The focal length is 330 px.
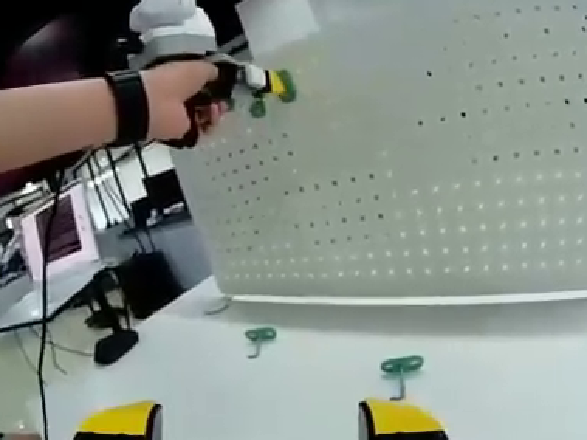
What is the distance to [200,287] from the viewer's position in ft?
2.40

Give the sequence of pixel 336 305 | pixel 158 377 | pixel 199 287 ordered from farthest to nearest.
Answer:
pixel 199 287
pixel 336 305
pixel 158 377

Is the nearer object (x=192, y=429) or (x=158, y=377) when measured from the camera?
(x=192, y=429)

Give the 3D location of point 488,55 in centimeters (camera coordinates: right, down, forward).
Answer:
(20.9, -17.9, 27.1)

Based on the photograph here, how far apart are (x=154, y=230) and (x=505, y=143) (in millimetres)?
2645

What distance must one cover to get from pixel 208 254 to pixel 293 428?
0.40m

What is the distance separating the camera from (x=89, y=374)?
43.6cm

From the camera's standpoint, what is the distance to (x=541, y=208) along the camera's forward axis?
292 mm

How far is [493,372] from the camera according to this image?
24.6 cm

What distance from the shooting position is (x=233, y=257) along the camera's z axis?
0.57m

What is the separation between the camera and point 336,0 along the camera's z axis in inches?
96.08

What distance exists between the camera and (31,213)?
0.76m

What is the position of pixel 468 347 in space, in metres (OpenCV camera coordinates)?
(0.190, 0.129, 0.295)

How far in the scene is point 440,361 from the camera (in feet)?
0.96

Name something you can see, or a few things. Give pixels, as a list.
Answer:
- table [566,381]

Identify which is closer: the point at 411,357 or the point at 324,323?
the point at 411,357

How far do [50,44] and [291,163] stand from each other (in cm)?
66.5

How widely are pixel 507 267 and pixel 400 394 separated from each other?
202 mm
